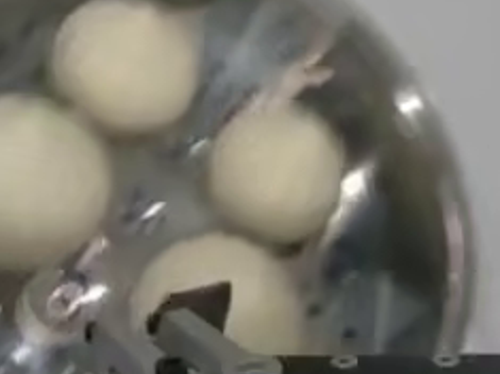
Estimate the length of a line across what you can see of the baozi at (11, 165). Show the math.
True size ≈ 7.1 cm
Endpoints: (11, 94), (11, 270)
Size in pixels = 270 - 94 = 176 px
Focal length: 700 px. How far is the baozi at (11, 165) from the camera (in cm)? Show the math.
Distance = focal length * true size / size in pixels = 700 * 7.1 / 176 = 28.2 cm
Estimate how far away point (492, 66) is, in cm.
60.5
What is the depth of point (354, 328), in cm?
35.0
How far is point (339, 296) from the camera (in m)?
0.359
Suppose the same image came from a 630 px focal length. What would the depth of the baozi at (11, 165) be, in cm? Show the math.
Distance = focal length * true size / size in pixels = 630 * 7.1 / 176 = 25.4 cm
